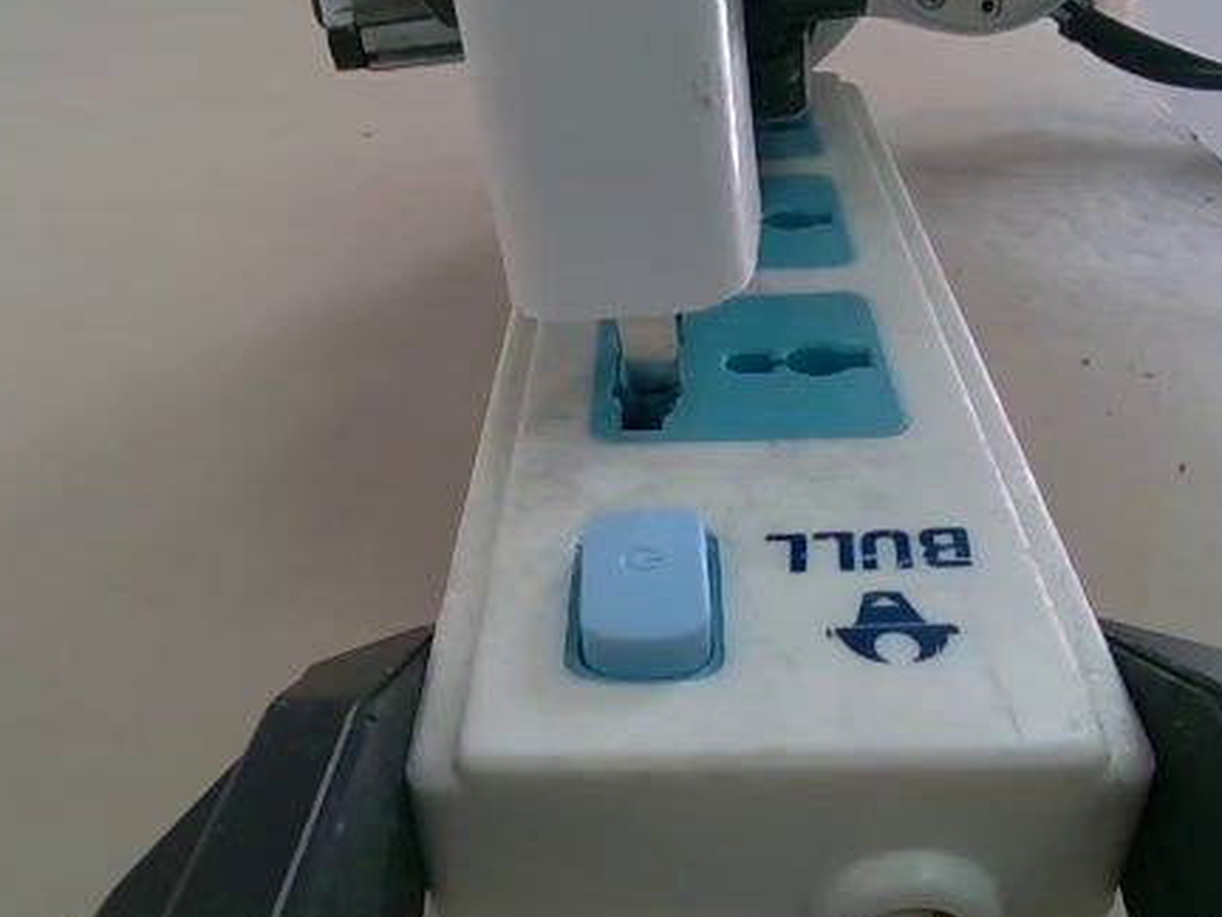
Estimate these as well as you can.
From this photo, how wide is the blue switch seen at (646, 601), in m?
About 0.012 meters, judging by the image.
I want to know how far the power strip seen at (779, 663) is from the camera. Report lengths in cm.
It's about 9.0 centimeters away.
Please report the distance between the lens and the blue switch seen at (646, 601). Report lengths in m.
0.091 meters, roughly.
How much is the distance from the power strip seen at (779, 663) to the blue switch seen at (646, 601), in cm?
My estimate is 1.2 centimeters.
